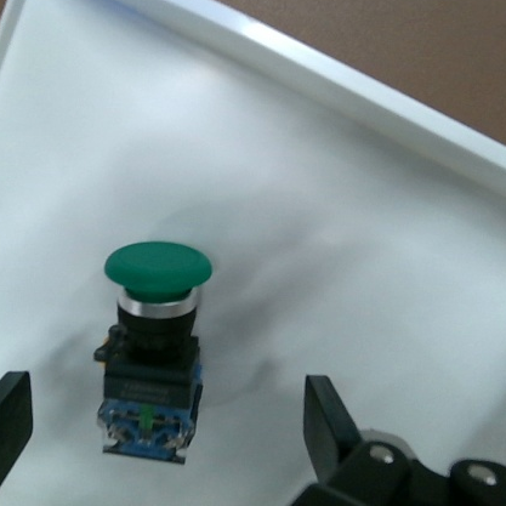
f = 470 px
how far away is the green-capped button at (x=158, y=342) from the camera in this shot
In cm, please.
16.8 centimetres
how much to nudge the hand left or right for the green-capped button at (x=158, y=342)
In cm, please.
0.5 centimetres to the left
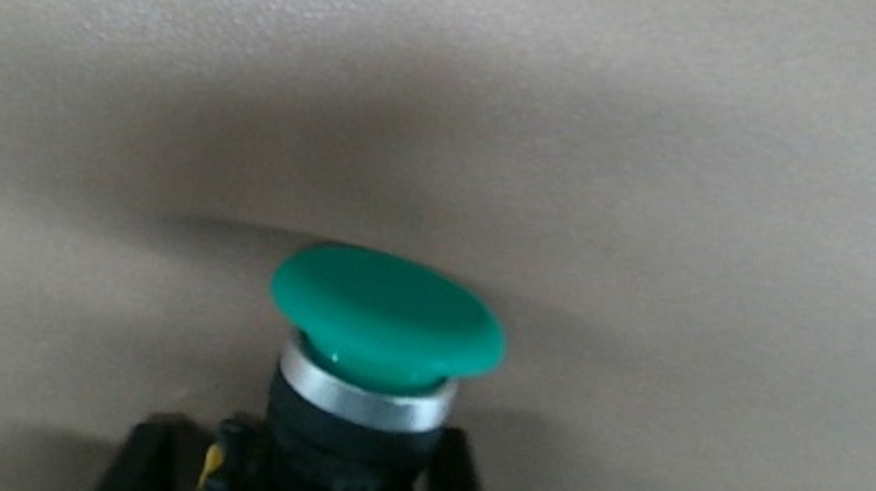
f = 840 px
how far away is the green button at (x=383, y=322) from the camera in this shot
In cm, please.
12.9 centimetres
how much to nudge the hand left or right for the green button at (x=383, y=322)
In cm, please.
1.4 centimetres to the right
